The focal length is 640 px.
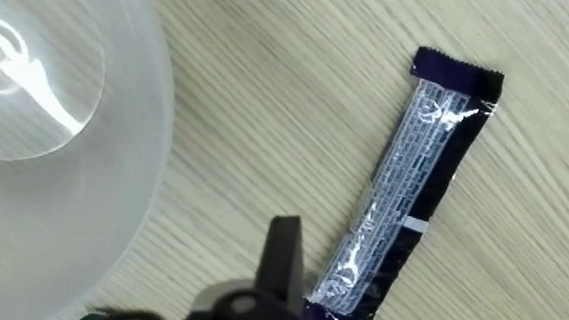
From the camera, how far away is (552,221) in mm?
333

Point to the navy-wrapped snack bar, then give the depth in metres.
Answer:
(402, 195), 0.309 metres

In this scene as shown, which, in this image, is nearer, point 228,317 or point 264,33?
point 228,317

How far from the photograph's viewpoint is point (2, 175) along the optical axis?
1.098 ft

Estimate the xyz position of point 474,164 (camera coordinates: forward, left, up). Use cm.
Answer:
(32.4, -9.9, -0.2)

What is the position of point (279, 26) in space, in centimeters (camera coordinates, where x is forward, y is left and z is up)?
(30.5, 0.2, 6.3)

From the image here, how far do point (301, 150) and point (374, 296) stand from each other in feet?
0.284

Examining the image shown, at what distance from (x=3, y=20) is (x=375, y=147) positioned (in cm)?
18.4

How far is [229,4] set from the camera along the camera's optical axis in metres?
0.303

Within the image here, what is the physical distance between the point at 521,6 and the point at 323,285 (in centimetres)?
17.3

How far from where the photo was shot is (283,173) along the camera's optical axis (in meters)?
0.330

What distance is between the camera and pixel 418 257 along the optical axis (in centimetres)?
34.3

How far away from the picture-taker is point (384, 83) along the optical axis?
31.2 cm

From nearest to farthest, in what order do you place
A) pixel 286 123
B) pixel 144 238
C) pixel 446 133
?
pixel 446 133 < pixel 286 123 < pixel 144 238

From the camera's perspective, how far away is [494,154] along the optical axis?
12.66 inches

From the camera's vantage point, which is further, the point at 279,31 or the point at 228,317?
the point at 279,31

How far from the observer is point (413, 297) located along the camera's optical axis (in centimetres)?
35.1

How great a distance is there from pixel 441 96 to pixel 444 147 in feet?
0.081
